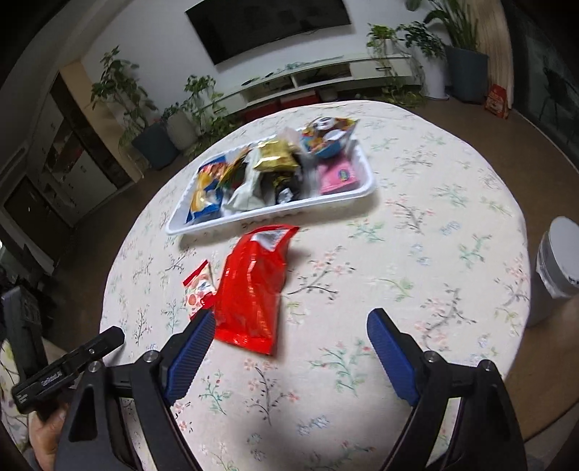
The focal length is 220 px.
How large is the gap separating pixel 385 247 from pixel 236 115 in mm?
2234

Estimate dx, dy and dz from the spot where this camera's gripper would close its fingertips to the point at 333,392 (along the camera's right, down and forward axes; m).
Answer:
(0.029, 0.062, 0.001)

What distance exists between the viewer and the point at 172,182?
48.8 cm

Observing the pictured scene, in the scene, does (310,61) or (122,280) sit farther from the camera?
(310,61)

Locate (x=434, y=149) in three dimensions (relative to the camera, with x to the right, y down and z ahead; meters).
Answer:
(0.202, -0.142, 0.238)

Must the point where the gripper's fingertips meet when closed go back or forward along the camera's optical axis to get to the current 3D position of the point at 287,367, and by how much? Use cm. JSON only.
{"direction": "forward", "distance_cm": 2.4}

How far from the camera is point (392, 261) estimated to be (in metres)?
0.174

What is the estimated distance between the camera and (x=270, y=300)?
169 mm

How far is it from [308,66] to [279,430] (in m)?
2.180

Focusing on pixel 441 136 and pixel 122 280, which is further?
pixel 122 280

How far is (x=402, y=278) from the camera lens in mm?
163

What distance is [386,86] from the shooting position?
1.494 m

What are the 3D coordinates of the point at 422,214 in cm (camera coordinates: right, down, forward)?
(13.1, -3.7, 19.0)

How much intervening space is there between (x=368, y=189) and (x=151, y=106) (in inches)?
106.41

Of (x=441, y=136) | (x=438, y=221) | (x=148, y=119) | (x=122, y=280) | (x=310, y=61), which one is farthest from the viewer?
(x=148, y=119)

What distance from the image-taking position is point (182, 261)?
27.4cm

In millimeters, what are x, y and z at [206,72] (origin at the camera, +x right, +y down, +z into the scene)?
(-852, -1823, 1593)

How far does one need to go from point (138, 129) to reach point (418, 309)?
2857 mm

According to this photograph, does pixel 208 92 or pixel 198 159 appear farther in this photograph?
pixel 208 92

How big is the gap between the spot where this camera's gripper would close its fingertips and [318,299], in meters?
0.055

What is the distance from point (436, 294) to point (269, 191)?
0.204 metres

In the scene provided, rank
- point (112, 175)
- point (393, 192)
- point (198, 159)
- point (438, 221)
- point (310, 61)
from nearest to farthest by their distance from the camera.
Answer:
point (438, 221) < point (393, 192) < point (198, 159) < point (310, 61) < point (112, 175)

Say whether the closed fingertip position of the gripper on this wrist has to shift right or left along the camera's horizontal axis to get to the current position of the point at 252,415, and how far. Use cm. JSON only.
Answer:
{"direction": "left", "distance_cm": 3.0}

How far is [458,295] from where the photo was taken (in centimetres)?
13.5

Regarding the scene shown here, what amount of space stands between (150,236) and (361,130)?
1.383 feet

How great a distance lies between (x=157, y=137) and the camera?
1.859m

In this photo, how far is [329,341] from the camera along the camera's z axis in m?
0.155
